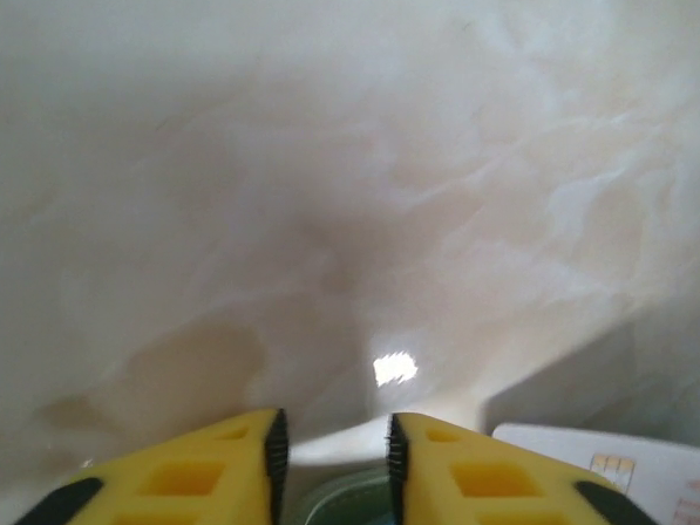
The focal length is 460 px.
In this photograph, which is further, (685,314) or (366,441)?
(685,314)

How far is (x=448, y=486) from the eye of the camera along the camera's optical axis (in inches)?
2.46

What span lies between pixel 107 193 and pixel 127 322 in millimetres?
22

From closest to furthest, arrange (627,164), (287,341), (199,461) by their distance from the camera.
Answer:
1. (199,461)
2. (287,341)
3. (627,164)

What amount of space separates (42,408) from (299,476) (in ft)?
0.169

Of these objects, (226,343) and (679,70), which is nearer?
(226,343)

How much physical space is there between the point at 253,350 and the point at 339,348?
0.018 meters

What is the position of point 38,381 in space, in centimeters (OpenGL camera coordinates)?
(-5.3, -2.0, -7.5)

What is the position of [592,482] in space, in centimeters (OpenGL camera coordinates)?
(3.4, -3.1, -6.4)

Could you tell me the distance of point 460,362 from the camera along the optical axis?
0.106m

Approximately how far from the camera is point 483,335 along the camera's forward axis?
0.107 metres

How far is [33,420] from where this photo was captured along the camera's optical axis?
0.250 ft

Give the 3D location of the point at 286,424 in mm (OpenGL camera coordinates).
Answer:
(-13, -33, -94)

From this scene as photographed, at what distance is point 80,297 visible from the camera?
0.244 feet

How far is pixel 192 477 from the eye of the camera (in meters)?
0.070

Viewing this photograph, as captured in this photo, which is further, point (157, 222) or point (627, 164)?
point (627, 164)

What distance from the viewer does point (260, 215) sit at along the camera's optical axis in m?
0.082

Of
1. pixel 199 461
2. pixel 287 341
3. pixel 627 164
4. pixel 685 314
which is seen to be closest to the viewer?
pixel 199 461

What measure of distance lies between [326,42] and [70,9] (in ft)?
0.128

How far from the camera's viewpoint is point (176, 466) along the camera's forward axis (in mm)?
69

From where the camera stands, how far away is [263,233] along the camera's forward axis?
3.27 inches

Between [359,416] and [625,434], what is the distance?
86 millimetres

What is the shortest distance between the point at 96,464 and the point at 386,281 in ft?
0.211
